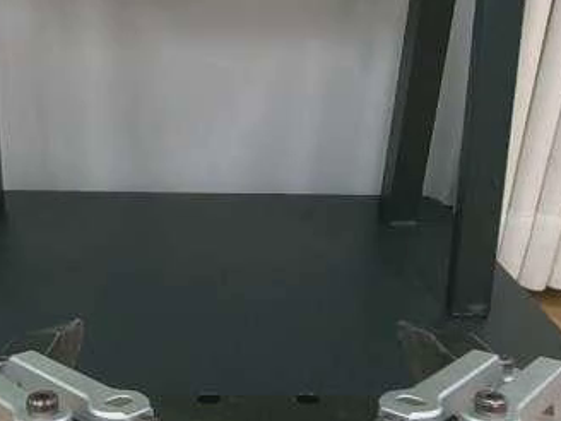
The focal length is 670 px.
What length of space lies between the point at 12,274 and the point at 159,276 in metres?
0.15

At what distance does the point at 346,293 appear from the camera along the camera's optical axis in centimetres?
71.3

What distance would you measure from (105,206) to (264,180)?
9.04 inches

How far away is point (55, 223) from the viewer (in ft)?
2.59

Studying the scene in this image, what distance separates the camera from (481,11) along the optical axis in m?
0.62

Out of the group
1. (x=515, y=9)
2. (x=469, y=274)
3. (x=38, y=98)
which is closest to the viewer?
(x=515, y=9)

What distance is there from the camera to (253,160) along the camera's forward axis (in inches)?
36.73

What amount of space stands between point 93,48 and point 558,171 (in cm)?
59.2

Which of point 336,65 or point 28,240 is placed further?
point 336,65

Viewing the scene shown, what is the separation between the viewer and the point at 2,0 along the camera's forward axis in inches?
31.42

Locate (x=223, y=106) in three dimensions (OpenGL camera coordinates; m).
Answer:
(-0.078, 0.140, -0.895)

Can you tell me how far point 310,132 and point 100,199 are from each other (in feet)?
0.98

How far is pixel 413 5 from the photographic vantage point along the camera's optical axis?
0.78 meters

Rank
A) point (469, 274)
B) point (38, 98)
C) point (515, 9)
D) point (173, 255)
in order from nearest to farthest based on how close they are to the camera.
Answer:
1. point (515, 9)
2. point (469, 274)
3. point (173, 255)
4. point (38, 98)

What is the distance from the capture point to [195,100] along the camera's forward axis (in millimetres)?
886

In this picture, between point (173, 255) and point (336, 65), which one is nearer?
point (173, 255)

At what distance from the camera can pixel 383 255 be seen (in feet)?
2.60

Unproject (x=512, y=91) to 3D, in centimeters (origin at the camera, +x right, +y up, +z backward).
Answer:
(21.3, 11.1, -64.1)

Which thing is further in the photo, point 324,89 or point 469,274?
point 324,89

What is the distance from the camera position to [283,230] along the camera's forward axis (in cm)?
82.7

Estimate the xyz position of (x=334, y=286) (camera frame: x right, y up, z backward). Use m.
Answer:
(0.055, -0.080, -0.721)

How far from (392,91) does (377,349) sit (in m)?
0.41

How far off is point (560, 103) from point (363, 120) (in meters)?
0.25
